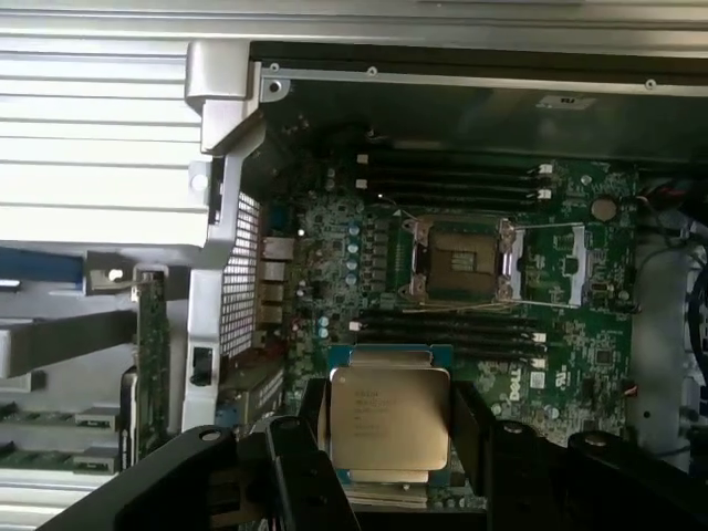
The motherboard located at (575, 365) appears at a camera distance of thirty-six centimetres.
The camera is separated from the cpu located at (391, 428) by thirteen centimetres.
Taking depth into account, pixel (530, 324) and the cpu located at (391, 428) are twenty-six centimetres apart.
